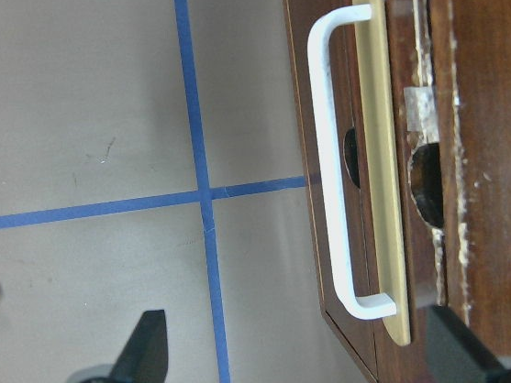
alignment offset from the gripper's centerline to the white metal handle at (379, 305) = 5.1 cm right, 2.7 cm down
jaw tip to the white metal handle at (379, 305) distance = 8.9 cm
